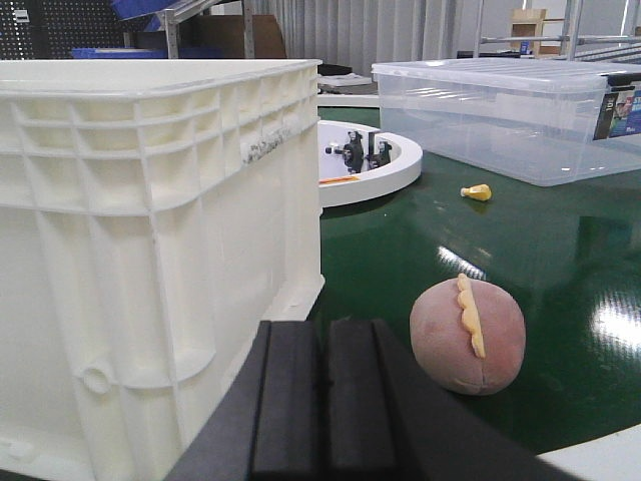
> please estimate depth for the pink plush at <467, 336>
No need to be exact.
31 cm
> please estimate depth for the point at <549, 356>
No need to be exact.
40 cm
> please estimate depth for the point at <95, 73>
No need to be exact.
50 cm
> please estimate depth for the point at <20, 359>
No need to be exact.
27 cm
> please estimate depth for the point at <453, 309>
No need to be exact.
32 cm
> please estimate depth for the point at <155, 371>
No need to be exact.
25 cm
